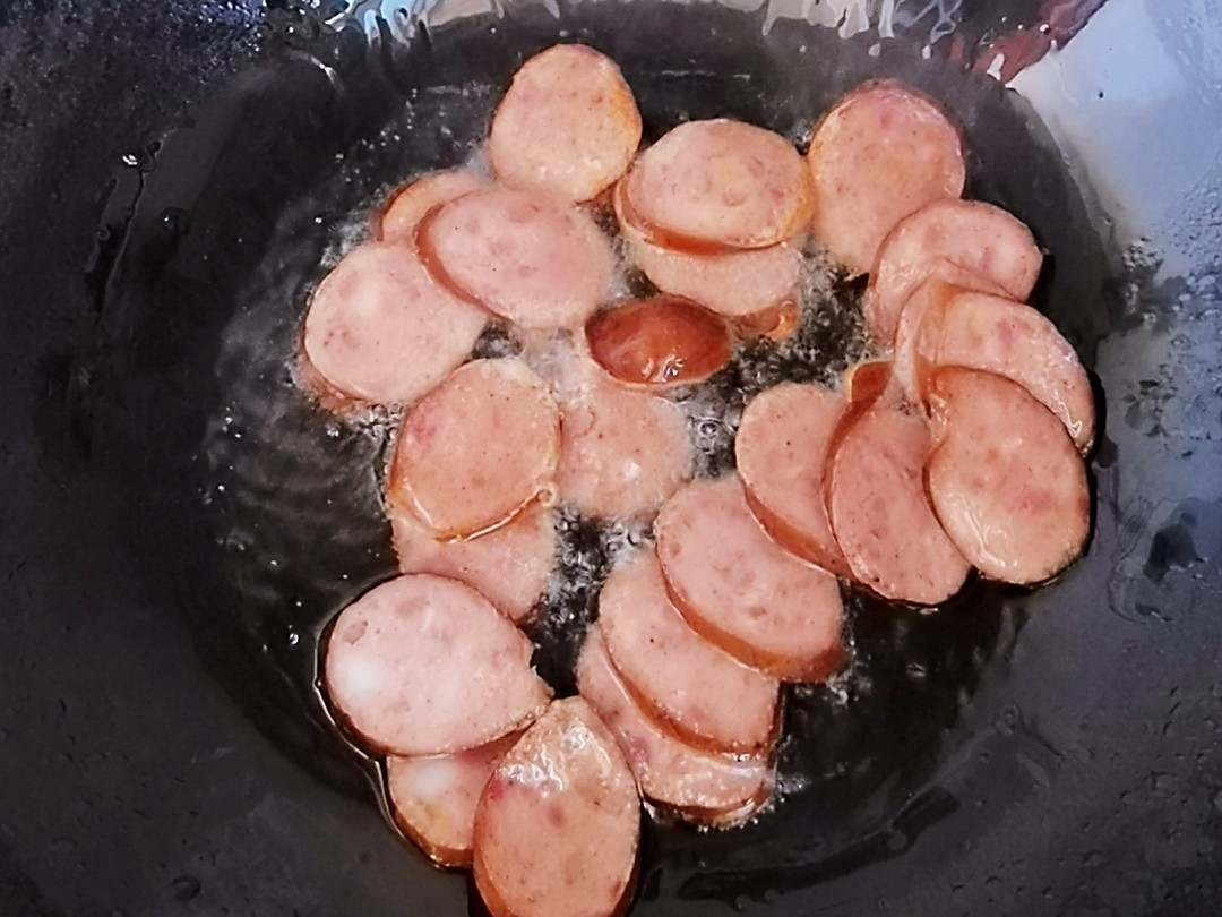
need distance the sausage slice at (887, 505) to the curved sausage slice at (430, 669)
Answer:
Around 89 millimetres.
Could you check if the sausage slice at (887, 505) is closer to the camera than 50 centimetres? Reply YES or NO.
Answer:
YES.
